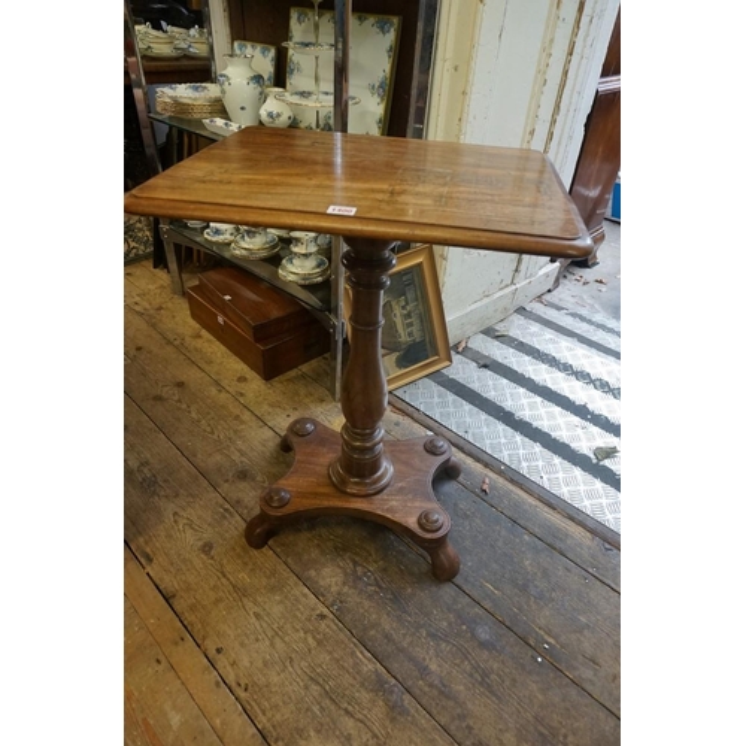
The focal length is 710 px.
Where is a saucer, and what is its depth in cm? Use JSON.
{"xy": [303, 272], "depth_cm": 205.8}
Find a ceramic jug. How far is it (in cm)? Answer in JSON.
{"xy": [240, 90], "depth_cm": 203.0}
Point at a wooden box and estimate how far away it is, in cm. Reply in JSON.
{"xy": [261, 349], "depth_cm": 211.8}
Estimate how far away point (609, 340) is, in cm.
250.2
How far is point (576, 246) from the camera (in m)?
1.144
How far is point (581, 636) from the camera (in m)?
1.549
